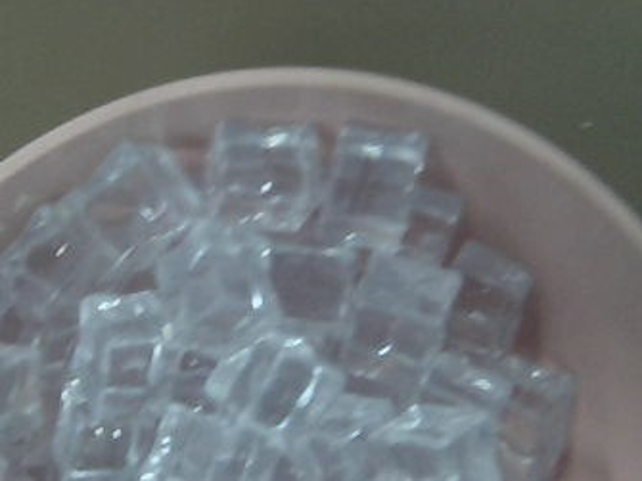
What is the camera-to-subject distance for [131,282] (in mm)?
206

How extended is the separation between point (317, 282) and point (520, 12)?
13.2 cm

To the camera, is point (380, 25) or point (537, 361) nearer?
point (537, 361)

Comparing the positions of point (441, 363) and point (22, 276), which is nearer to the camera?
point (22, 276)

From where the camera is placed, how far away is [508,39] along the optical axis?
0.292m

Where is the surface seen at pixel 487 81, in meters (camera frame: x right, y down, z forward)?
(0.052, -0.050, 0.290)

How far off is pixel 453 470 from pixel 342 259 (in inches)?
2.28

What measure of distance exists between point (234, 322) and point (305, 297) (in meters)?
0.018

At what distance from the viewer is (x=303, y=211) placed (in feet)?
0.684

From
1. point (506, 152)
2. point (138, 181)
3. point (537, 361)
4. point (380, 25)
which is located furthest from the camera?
point (380, 25)

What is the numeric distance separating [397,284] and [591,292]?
0.174ft

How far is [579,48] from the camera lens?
0.295 meters

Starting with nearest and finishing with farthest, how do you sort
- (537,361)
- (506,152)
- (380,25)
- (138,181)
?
(138,181), (506,152), (537,361), (380,25)

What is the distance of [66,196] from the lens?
0.647 feet

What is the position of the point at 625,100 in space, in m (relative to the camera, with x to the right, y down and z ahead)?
(0.096, -0.045, 0.297)

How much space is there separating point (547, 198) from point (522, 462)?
6.8cm

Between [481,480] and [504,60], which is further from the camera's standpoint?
[504,60]

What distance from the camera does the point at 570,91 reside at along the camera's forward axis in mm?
294

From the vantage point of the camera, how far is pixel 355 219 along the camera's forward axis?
21.2cm

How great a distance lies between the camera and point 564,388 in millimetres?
238

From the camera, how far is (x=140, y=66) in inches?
10.76

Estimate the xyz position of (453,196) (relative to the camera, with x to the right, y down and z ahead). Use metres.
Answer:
(0.032, -0.011, 0.224)

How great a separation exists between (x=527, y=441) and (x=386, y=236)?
0.068 metres
